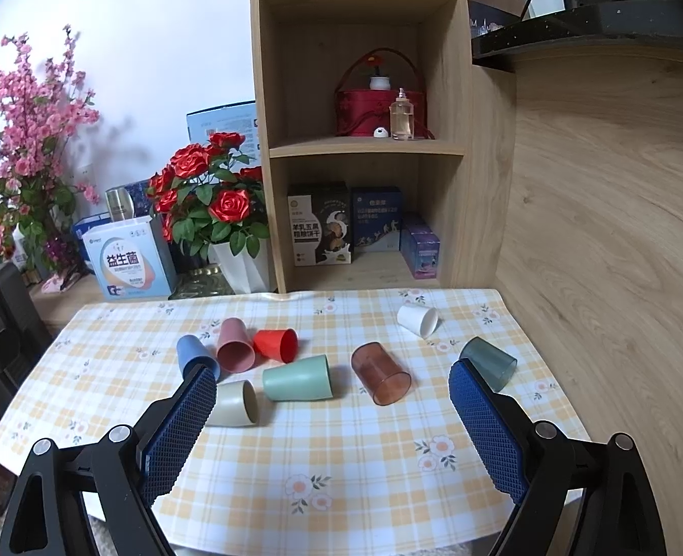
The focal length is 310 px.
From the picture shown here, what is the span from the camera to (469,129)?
578 mm

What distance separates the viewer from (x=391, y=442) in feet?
1.368

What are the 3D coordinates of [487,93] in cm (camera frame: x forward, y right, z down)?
(53.6, 31.6, -39.4)

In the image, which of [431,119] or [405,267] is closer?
[431,119]

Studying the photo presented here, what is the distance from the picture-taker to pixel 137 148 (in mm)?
872

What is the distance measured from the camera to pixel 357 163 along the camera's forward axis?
0.953m

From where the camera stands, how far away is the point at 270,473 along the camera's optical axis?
37.0cm

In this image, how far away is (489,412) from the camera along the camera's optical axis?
0.264 ft

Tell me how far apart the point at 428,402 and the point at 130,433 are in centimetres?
49.0

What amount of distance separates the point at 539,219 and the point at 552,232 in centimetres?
5.3

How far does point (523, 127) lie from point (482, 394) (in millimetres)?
678

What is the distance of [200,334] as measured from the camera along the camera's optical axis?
0.643 metres

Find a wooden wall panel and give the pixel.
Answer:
(613, 251)

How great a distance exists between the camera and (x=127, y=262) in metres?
0.770

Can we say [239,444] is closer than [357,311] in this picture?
Yes

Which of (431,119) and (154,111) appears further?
(154,111)

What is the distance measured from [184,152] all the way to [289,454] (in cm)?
62.6

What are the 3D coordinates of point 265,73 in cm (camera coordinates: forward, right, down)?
(53.3, -15.0, -42.0)
